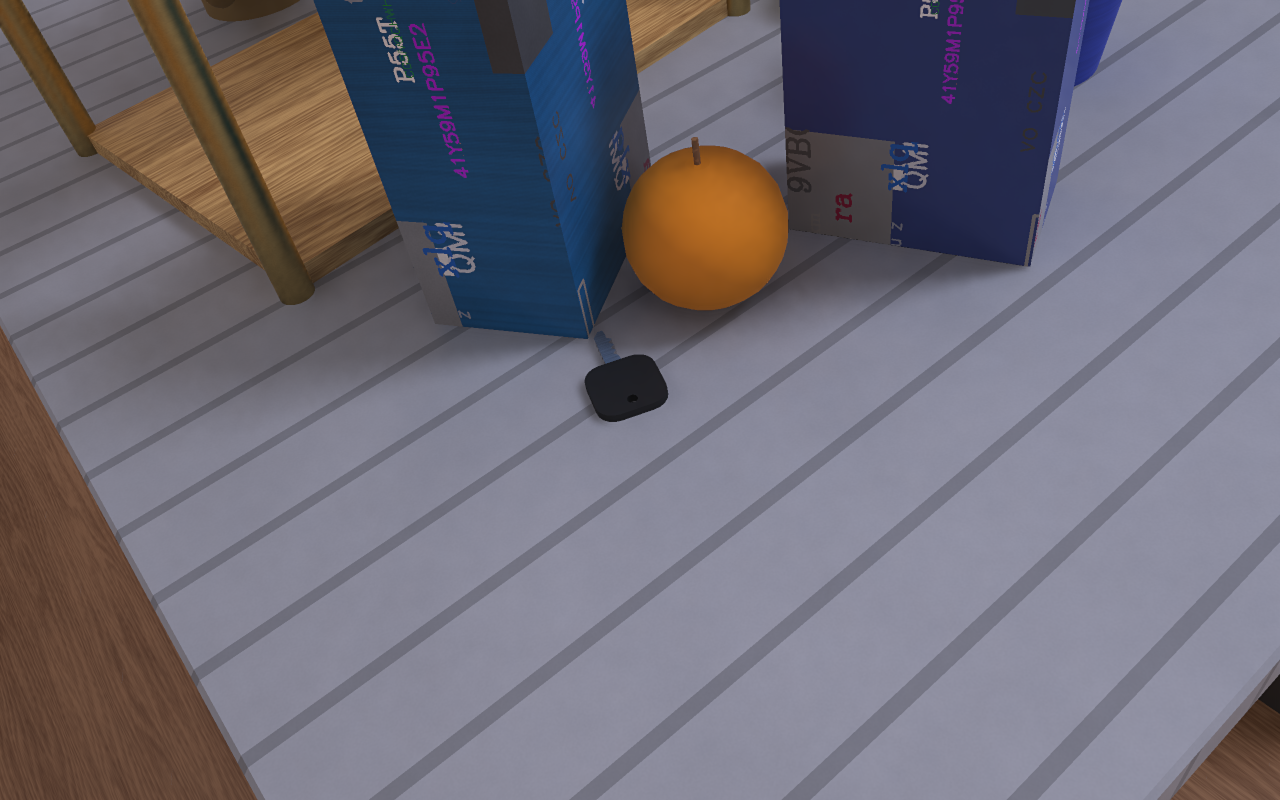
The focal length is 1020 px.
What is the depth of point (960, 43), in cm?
34.2
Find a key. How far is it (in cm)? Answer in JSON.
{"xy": [624, 383], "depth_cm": 37.4}
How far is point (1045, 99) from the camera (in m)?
0.343
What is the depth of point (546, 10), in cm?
32.8
